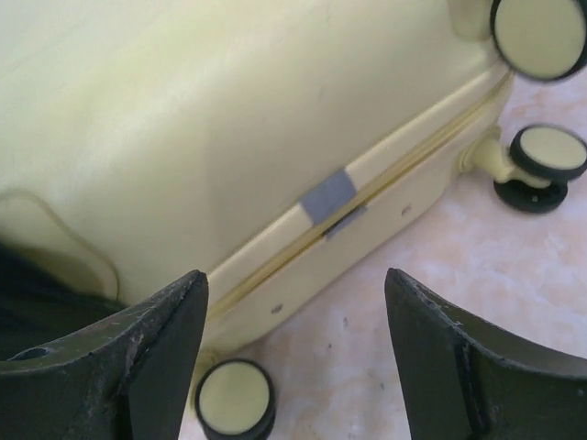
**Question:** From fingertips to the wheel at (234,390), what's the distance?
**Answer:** approx. 165 mm

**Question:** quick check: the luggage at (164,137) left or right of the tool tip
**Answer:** left

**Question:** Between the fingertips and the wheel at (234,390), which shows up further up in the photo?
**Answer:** the fingertips

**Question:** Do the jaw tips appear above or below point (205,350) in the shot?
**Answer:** above

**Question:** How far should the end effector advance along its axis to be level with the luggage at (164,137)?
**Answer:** approx. 53 mm

